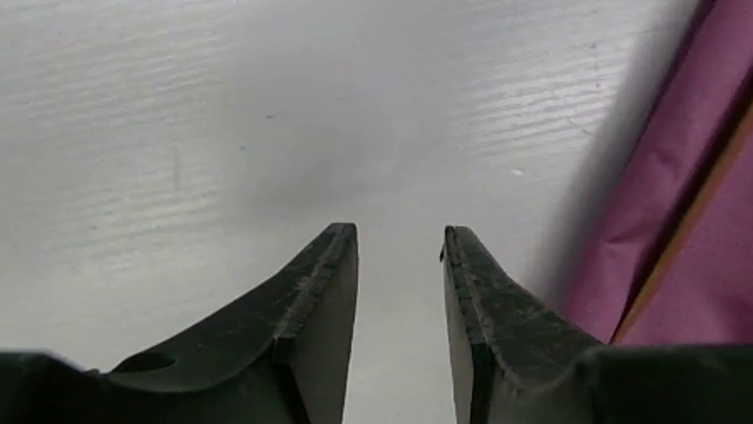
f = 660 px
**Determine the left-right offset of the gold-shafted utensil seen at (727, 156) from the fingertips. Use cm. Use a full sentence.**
To be in line with the gold-shafted utensil seen at (727, 156), the fingertips should slide 9.4 cm to the right.

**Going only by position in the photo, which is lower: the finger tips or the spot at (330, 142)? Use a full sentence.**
In the photo, the finger tips appear lower than the spot at (330, 142).

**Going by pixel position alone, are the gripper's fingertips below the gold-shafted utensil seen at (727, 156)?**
Yes.

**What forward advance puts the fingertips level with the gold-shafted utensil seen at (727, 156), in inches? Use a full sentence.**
Ignoring sideways offset, the gold-shafted utensil seen at (727, 156) is ahead of the fingertips along the gripper's axis by 1.5 in.

